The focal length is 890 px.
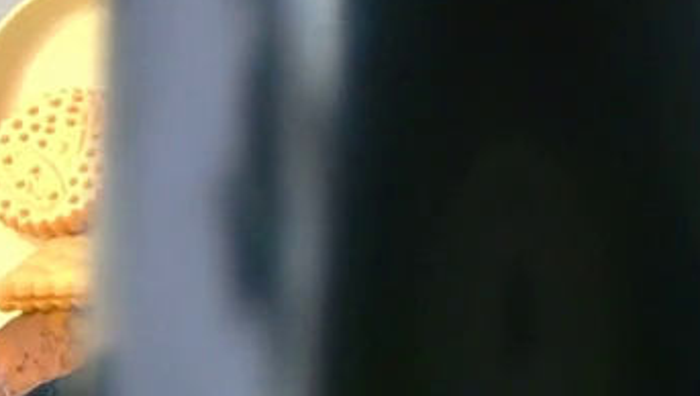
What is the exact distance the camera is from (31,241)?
0.294 meters

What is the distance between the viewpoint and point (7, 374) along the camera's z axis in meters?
0.253

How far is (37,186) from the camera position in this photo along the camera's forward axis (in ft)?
0.956

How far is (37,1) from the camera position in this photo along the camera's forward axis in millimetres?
323

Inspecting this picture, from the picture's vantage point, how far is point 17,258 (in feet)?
0.966
